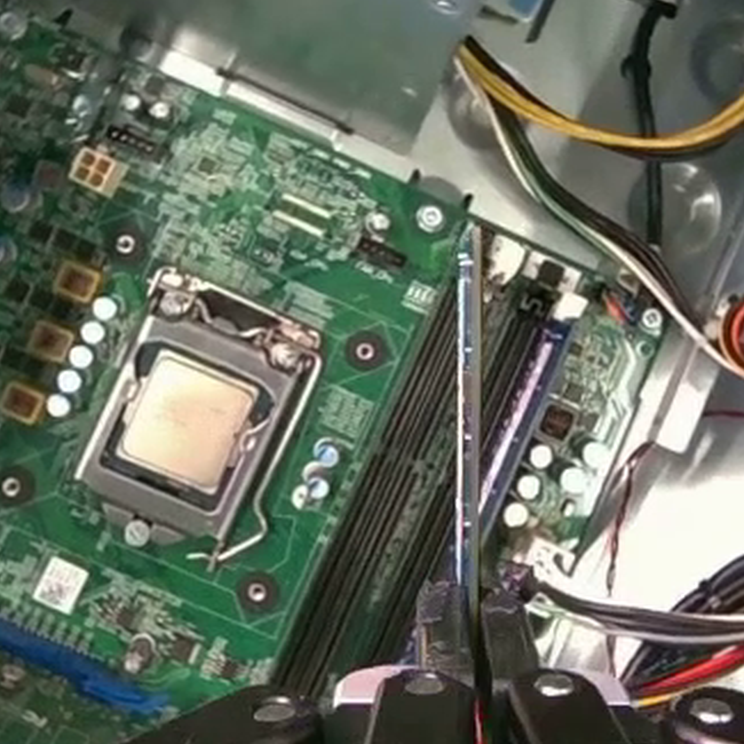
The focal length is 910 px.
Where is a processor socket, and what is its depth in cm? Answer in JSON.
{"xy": [218, 372], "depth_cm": 25.5}
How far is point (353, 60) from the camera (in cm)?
19.5
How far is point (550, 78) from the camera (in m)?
0.284
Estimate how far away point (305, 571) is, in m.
0.261
